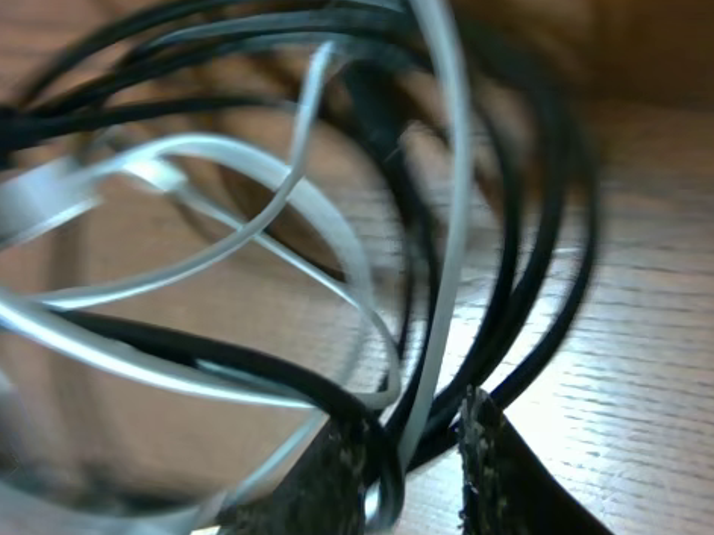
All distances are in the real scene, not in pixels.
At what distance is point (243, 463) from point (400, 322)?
0.363 ft

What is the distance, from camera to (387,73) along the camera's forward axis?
0.127 m

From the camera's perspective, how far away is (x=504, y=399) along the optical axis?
5.75 inches

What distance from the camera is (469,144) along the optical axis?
0.122 meters

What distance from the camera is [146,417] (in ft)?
0.764

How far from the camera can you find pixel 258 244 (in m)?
0.167

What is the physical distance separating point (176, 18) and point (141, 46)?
0.056 feet

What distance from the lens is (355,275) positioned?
0.155 m

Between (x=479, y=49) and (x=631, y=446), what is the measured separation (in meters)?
0.118

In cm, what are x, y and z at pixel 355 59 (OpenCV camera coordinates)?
(0.0, -5.5, 13.0)

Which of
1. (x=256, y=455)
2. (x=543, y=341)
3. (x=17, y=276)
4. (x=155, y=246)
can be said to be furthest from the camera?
(x=17, y=276)

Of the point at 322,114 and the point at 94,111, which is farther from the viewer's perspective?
the point at 94,111

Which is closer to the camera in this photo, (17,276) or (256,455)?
(256,455)

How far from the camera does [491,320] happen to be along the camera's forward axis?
13.7 cm

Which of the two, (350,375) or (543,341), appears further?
(350,375)

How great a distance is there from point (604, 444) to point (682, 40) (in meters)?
0.110

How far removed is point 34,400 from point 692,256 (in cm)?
30.3

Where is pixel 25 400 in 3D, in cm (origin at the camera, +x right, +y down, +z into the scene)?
(-17.4, 7.0, 27.4)

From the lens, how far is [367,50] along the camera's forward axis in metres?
0.127

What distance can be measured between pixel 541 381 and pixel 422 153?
0.075 metres

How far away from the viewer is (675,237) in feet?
0.366

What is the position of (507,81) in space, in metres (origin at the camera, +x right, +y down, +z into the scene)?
(0.036, -0.045, 0.116)

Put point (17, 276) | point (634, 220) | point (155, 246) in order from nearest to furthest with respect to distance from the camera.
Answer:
point (634, 220) < point (155, 246) < point (17, 276)
